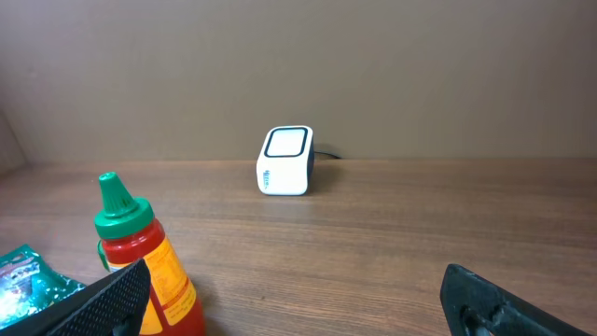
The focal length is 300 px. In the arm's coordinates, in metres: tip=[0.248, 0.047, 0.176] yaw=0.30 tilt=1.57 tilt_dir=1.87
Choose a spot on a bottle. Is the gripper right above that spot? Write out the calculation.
Bottle: pixel (140, 252)
Going straight down, the gripper lands: below the image
Offset right in the image ≈ -0.123 m
Offset up in the image ≈ 0.103 m
Image right, in the arm's axes = (cos(yaw), sin(yaw)) = (cos(0.30), sin(0.30)) = (0.955, 0.296)
Image up, in the arm's axes = (-sin(yaw), cos(yaw)) = (-0.296, 0.955)
Move = offset right × image right + offset up × image up = -0.123 × (0.955, 0.296) + 0.103 × (-0.296, 0.955) = (-0.148, 0.062) m
New position = tip + move = (0.248, 0.047) + (-0.148, 0.062) = (0.100, 0.109) m
Distance to move = √((-0.148)² + 0.062²) = 0.160 m
Lined up (within 0.02 m)? 0.160 ≥ 0.02, so no
